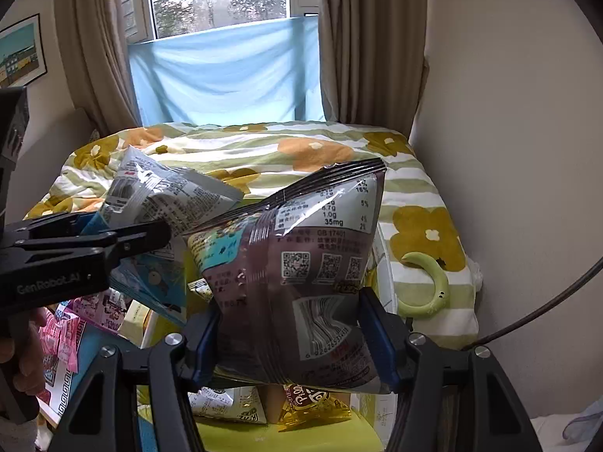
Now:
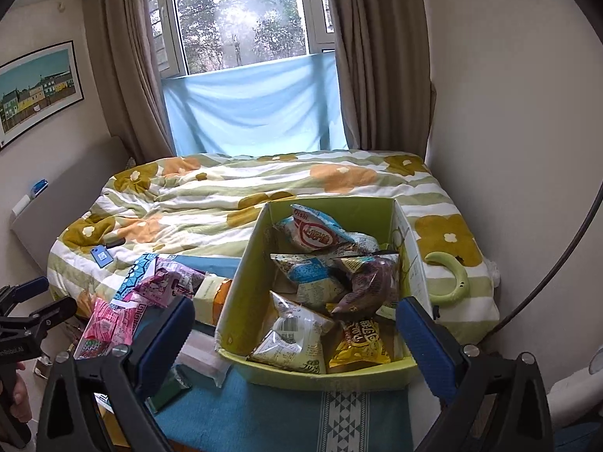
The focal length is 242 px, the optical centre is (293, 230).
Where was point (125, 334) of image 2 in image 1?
[70, 349]
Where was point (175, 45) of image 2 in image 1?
[144, 9]
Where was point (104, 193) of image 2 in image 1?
[63, 172]
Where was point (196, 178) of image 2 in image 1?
[156, 151]
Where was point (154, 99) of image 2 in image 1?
[119, 68]
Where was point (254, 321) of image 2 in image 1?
hidden
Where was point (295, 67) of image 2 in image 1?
[273, 31]
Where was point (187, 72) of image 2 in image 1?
[156, 36]
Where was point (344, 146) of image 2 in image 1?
[321, 118]
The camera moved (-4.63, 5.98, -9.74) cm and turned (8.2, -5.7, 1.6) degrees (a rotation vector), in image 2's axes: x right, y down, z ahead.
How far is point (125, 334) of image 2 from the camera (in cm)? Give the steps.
Match in image 1: (70, 349)
Lens distortion: too large to triangulate
Depth: about 35.3 cm
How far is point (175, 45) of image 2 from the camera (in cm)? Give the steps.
Match in image 1: (144, 9)
Lens distortion: too large to triangulate
Depth: about 110.2 cm
